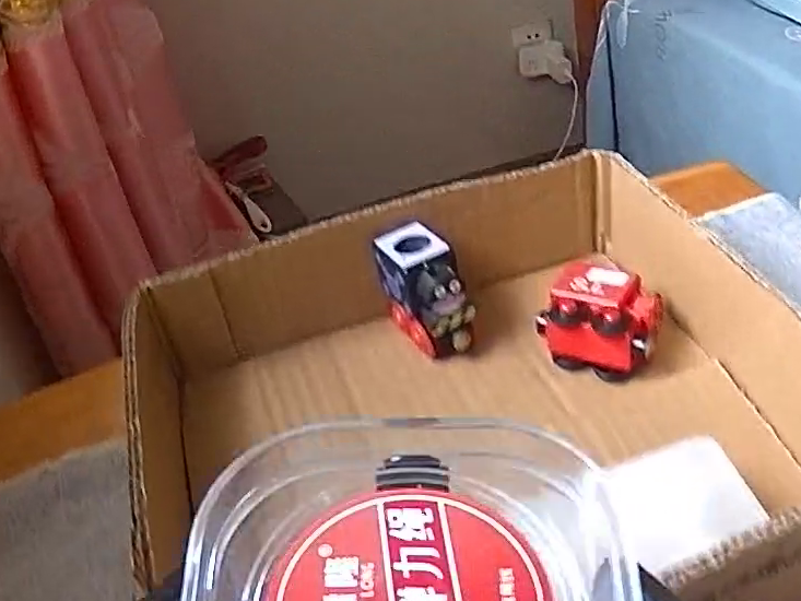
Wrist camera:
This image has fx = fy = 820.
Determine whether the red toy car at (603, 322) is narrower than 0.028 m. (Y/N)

N

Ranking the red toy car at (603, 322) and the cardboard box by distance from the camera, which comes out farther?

the cardboard box

